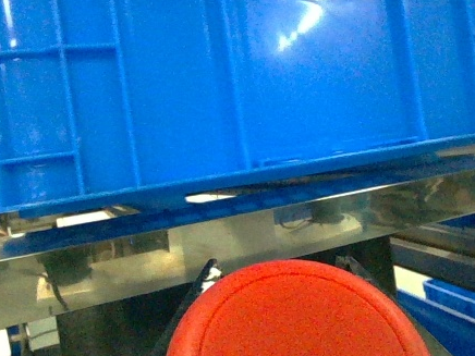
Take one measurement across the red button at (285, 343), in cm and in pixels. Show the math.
Real span ~ 3.7 cm
Edges: (170, 343), (423, 343)
Apparent span = 423 - 170 = 253 px
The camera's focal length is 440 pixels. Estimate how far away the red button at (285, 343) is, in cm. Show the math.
Depth = focal length * real span / apparent span = 440 * 3.7 / 253 = 6.4 cm
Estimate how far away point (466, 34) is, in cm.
31.6
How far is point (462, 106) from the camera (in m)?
0.32
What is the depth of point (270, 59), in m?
0.27
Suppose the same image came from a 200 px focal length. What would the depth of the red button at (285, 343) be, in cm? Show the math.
Depth = focal length * real span / apparent span = 200 * 3.7 / 253 = 2.9 cm
